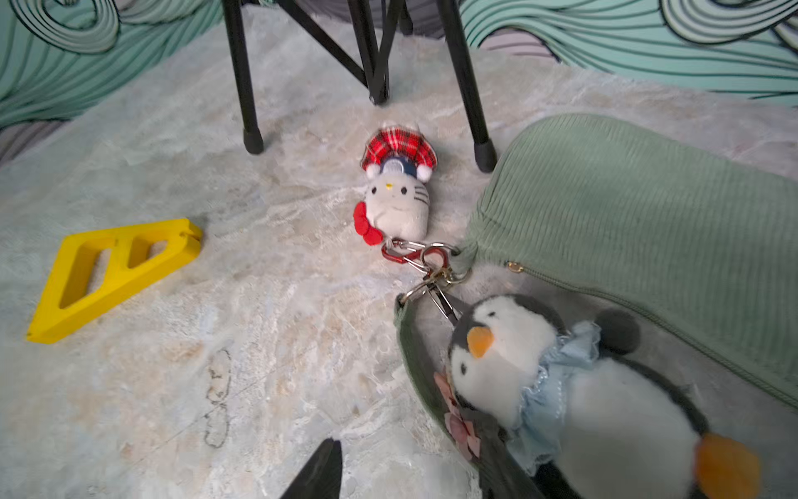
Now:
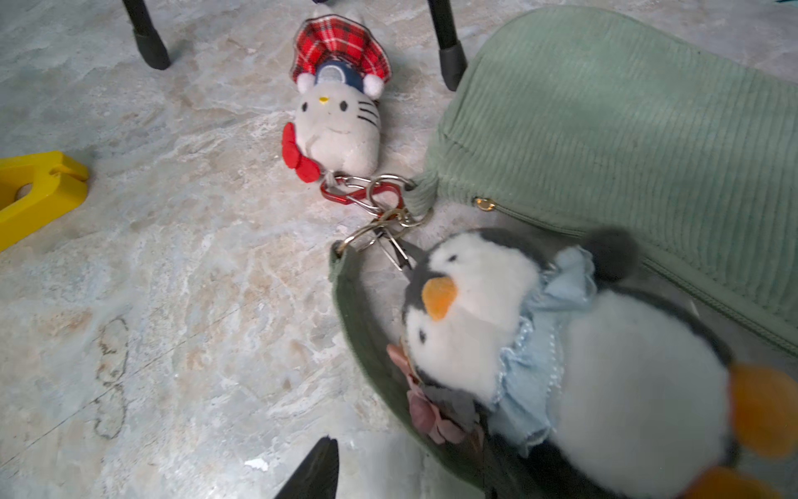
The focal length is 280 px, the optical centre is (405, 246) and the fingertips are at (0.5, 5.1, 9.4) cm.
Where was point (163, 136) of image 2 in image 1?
[257, 206]
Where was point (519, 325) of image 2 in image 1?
[538, 372]
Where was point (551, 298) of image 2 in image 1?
[564, 356]
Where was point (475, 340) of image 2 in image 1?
[503, 377]
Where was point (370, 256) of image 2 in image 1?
[422, 306]
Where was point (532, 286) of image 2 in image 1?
[550, 344]
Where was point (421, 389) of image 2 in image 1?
[458, 410]
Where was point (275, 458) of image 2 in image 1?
[347, 472]
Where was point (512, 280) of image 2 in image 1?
[536, 338]
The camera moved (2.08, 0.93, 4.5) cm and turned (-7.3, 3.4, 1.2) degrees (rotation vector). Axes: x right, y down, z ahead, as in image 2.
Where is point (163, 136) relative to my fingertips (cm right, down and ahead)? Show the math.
Same point in image 1: (257, 206)
Lens distortion: small
Corrected for the turn = (257, 206) rotated by (7.3, -3.4, -1.2) degrees = (229, 170)
Disparity in x = 229 - 163 = 66 px
Pixels from centre = 229 - 405 = -176 px
Depth = (focal length * move right - pixels from centre * move ahead) / disparity = (280 * 2.08 - (-176) * 4.5) / 66 = (582.4 - (-792)) / 66 = 1374.4 / 66 = 20.8 cm
Right of the camera ≈ -18.1 cm
Down from the camera ≈ -7.6 cm
From the fingertips = (right, down, depth) - fingertips = (-18.1, -7.6, 20.8) - (0.5, 5.1, 9.4) = (-18.6, -12.7, 11.4) cm
Would closing now pinch that exact spot? no
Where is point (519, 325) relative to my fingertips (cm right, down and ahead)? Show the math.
Same point in image 1: (538, 372)
Lens distortion: small
Corrected for the turn = (538, 372) rotated by (7.3, -3.4, -1.2) degrees = (515, 326)
Disparity in x = 515 - 519 = -4 px, too small to triangulate
Depth by eye ≈ 9.0 cm
Right of the camera = (x - centre x) * depth / focal length = (519 - 405) * 9.0 / 280 = 3.7 cm
Down from the camera = (y - centre y) * depth / focal length = (325 - 246) * 9.0 / 280 = 2.5 cm
From the fingertips = (right, down, depth) - fingertips = (3.7, 2.5, 9.0) - (0.5, 5.1, 9.4) = (3.2, -2.6, -0.4) cm
Would closing now pinch that exact spot? no
